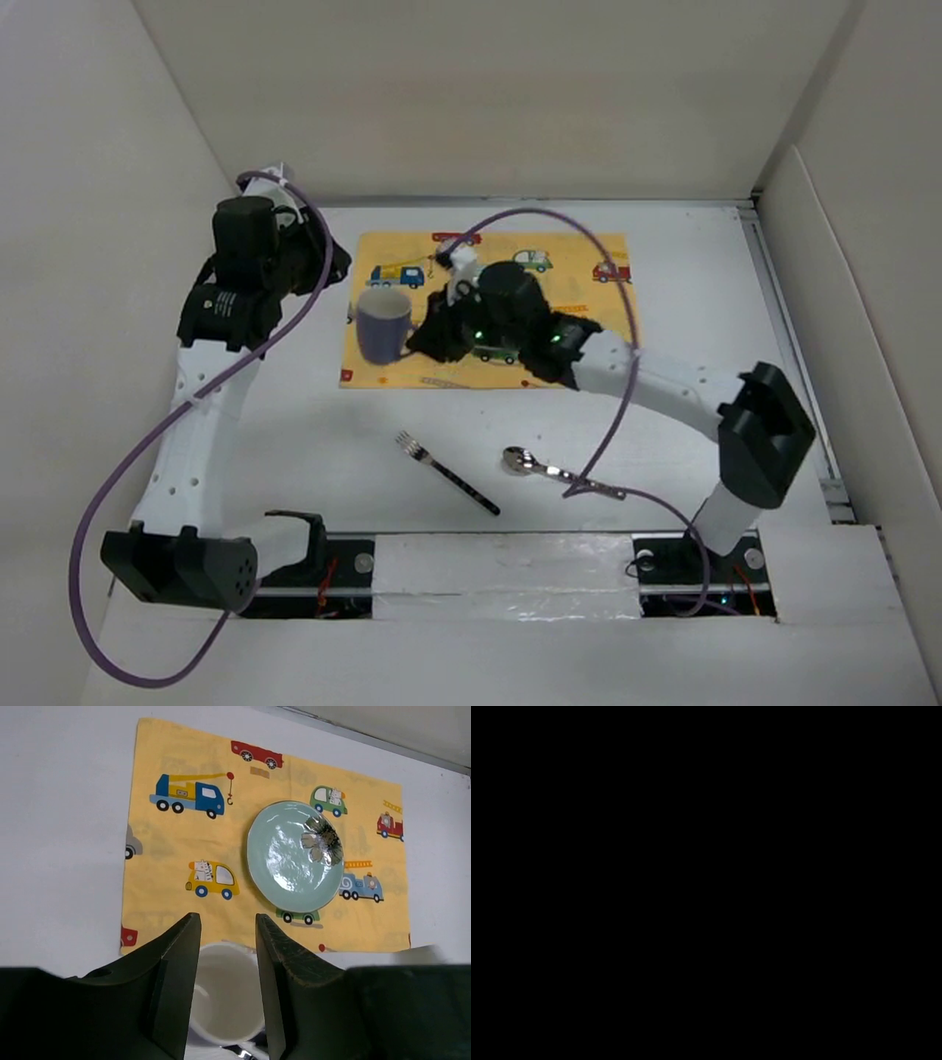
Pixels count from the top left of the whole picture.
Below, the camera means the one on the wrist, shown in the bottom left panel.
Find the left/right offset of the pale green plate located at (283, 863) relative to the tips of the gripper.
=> 8.7 centimeters right
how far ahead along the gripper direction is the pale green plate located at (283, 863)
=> 26.6 centimeters
